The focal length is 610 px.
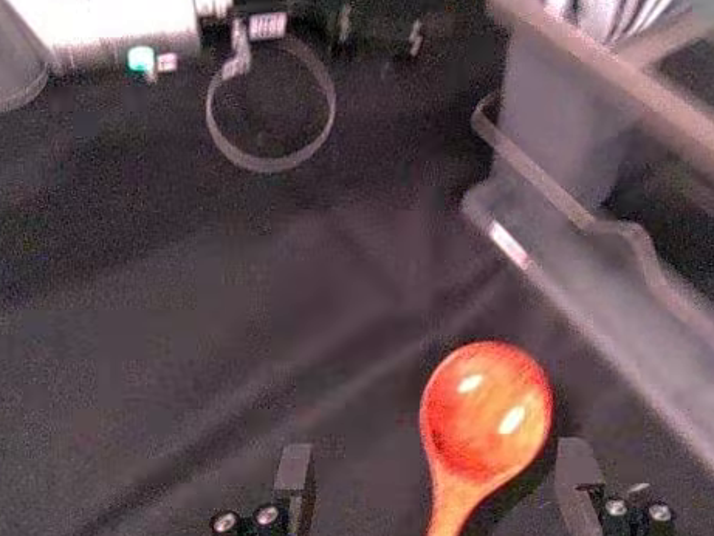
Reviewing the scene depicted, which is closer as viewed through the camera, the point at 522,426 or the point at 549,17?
the point at 549,17

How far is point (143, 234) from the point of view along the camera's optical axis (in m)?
0.408

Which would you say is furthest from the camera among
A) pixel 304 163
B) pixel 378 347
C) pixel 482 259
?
pixel 304 163

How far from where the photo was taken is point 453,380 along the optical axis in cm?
30.6

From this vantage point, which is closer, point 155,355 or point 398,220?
point 155,355

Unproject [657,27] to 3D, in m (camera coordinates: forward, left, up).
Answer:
(0.239, -0.124, 0.100)

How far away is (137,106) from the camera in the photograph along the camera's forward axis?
476 millimetres

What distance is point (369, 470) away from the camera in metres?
0.317

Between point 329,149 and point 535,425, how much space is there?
242 millimetres

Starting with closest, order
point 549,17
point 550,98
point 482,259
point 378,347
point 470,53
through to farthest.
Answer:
1. point 549,17
2. point 550,98
3. point 378,347
4. point 482,259
5. point 470,53

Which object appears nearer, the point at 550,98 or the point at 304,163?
the point at 550,98

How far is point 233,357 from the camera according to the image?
356 mm

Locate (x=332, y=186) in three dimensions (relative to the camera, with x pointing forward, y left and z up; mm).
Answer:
(417, 17, 56)

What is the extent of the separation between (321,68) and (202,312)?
0.225 meters

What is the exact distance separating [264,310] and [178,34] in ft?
0.542

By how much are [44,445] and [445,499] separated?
8.29 inches

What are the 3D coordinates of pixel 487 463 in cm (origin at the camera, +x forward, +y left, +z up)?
(29.4, -6.3, -9.4)

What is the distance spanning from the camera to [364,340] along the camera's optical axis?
1.168 feet

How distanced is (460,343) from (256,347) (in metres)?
0.118

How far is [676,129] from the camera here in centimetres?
21.9

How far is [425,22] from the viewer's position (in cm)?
35.6

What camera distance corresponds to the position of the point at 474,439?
298 millimetres

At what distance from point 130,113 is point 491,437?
0.358 metres
